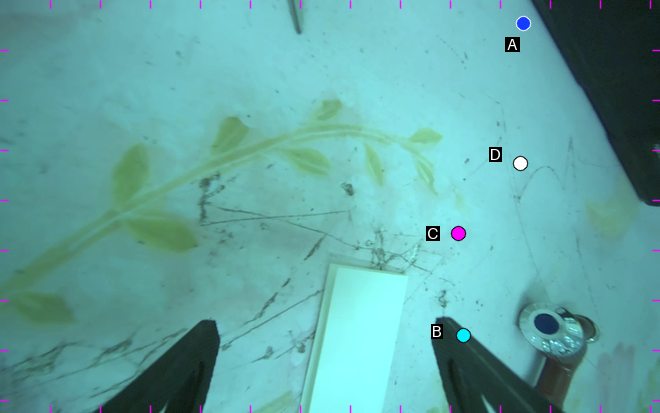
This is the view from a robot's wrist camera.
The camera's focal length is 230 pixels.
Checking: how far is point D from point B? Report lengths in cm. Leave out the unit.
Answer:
19.1
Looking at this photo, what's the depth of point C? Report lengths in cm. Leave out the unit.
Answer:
17.9
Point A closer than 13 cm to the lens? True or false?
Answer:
False.
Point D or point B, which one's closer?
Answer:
point B
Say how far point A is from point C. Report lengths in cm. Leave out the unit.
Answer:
18.1
